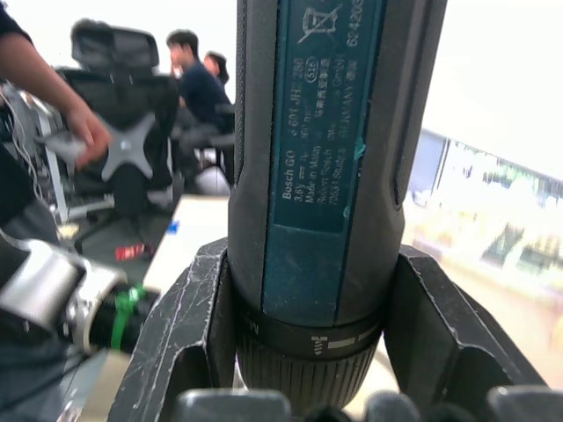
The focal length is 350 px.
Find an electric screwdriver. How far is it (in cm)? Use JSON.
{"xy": [332, 72], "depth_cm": 5.6}
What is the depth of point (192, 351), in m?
0.057
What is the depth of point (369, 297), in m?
0.070
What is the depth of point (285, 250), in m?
0.064
